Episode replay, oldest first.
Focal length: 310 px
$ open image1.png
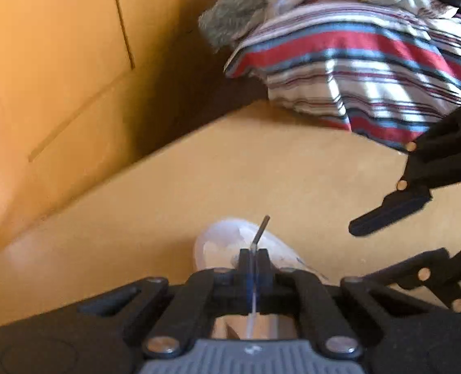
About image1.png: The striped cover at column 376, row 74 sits 44 cm from the camera.
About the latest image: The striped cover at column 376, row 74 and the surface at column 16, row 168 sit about 64 cm from each other.
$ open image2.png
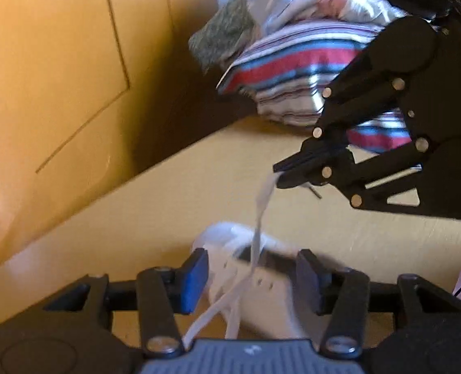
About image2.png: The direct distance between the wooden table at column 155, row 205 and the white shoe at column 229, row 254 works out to 23 cm.
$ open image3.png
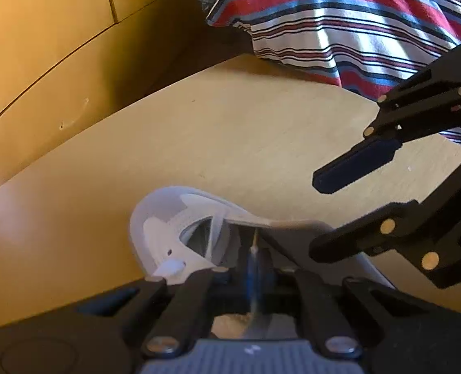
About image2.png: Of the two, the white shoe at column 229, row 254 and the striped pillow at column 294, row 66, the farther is the striped pillow.
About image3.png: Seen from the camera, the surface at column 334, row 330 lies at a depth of 6 cm.
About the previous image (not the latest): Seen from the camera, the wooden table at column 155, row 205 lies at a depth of 48 cm.
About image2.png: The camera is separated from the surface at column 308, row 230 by 39 cm.
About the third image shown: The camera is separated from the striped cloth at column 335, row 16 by 38 cm.
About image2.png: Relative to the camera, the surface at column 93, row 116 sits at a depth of 68 cm.
